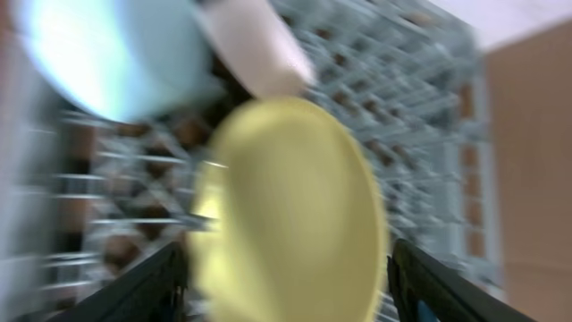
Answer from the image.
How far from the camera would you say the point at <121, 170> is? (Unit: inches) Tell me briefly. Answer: From the viewpoint of this photo, the point at <121, 170> is 9.9 in away.
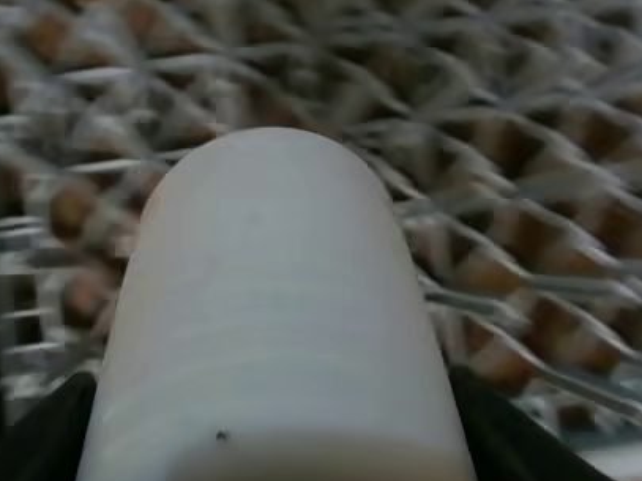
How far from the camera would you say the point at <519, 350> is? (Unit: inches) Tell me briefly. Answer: From the viewpoint of this photo, the point at <519, 350> is 12.7 in away.
